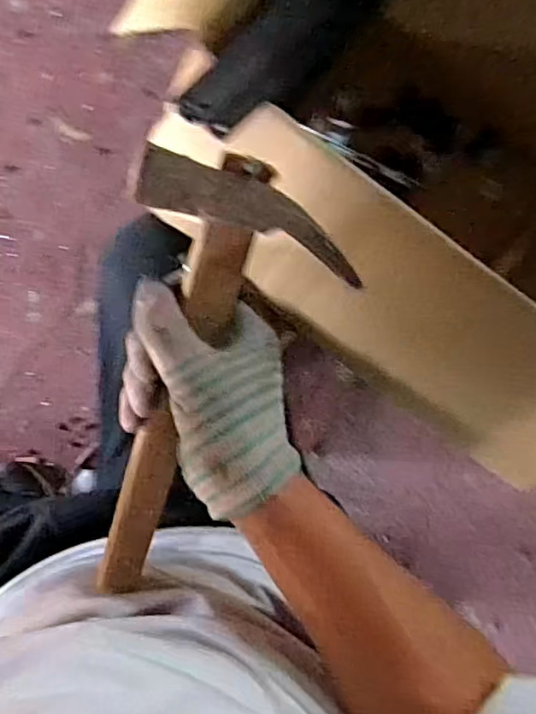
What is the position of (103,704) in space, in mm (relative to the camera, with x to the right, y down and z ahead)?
(-81, 169, 290)

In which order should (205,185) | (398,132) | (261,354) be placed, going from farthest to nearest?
(398,132)
(261,354)
(205,185)

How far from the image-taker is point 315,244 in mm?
330

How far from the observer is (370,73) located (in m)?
0.63

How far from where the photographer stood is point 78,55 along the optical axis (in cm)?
98.3

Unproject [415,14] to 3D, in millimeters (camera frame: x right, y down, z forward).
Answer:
(139, -333, 595)

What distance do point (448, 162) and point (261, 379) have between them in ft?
1.42

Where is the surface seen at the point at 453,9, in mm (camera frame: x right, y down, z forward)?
(172, -329, 585)

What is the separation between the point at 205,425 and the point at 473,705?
0.657 feet

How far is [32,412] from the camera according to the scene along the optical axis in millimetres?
992

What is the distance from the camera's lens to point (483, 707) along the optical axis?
328 mm

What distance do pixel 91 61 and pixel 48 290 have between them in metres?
0.40

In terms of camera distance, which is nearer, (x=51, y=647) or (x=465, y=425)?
(x=51, y=647)

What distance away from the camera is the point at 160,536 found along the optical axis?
1.528 ft

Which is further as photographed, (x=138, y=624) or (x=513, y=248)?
(x=513, y=248)

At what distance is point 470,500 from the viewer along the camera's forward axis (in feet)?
3.50

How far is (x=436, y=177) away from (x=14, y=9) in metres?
0.77

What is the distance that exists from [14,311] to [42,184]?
0.22 meters

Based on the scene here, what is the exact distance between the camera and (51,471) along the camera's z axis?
1.00 metres

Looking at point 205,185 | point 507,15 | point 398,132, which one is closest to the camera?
point 205,185

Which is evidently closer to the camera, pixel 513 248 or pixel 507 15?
pixel 507 15

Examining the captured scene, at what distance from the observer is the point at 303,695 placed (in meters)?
0.36

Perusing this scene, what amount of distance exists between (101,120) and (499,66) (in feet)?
2.14
